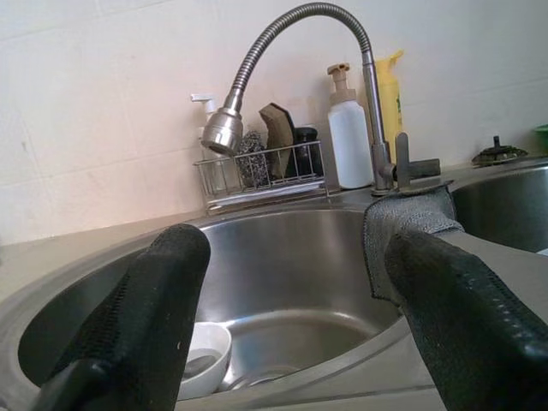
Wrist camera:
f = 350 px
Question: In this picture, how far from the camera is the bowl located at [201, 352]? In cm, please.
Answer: 45.3 cm

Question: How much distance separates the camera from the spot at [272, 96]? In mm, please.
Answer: 605 mm

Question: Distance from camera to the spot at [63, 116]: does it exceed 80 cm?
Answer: Nope

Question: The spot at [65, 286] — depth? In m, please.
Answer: 0.385 m

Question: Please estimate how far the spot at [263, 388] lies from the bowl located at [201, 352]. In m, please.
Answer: 0.322 m

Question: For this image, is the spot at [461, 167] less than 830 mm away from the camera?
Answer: Yep

